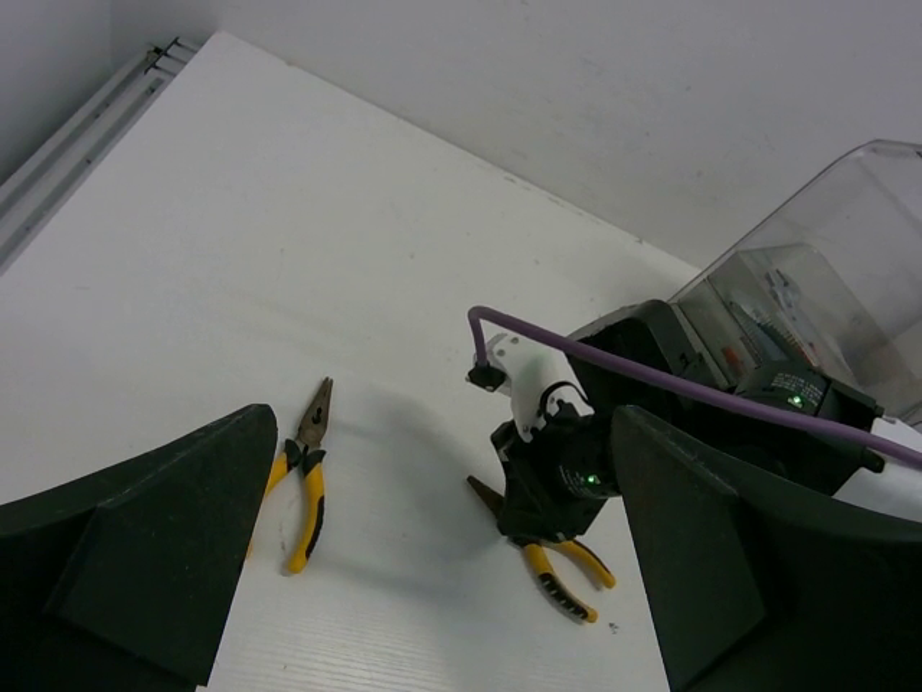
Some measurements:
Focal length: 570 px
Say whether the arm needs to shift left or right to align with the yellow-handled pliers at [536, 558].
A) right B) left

A

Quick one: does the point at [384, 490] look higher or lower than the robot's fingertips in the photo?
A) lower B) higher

A

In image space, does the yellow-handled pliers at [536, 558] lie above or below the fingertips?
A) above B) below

B

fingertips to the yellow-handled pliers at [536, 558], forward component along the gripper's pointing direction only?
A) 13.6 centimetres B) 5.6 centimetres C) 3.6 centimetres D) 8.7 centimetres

D

